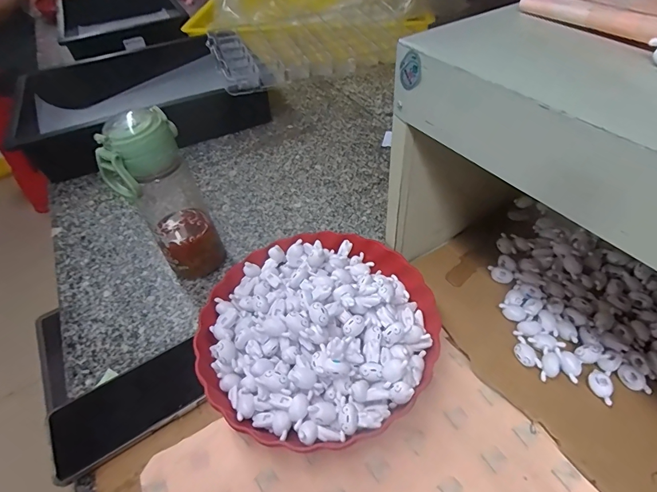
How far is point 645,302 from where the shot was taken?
408 millimetres

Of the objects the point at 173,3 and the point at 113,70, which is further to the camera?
the point at 173,3

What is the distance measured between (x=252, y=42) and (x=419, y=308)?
63.5 cm

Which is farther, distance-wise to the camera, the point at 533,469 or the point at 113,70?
the point at 113,70

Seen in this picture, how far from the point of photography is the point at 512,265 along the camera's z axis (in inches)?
17.83

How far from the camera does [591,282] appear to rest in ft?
1.403

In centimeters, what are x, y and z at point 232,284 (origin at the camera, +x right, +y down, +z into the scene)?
(-10.6, 4.3, 43.5)

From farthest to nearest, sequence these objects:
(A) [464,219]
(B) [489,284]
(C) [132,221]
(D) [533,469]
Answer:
(C) [132,221] > (A) [464,219] > (B) [489,284] > (D) [533,469]

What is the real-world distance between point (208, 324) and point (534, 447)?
0.333 metres

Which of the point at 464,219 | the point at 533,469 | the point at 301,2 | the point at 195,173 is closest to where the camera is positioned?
the point at 533,469

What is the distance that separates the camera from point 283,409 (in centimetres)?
34.3

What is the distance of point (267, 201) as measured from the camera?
24.14 inches

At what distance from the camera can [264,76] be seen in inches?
26.99

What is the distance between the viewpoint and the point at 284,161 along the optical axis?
0.685 meters

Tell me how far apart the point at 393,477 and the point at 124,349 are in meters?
0.323

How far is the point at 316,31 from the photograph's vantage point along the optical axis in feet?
2.622

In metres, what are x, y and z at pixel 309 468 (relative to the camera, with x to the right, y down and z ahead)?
(-0.017, 0.201, 0.351)

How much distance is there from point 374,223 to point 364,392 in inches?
10.99

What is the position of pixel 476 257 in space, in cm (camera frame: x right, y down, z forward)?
(18.7, 1.4, 47.9)

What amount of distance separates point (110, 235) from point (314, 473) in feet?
1.456

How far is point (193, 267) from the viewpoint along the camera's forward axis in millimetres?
489

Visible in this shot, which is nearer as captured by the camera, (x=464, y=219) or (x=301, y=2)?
(x=464, y=219)

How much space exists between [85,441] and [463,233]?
47.2cm
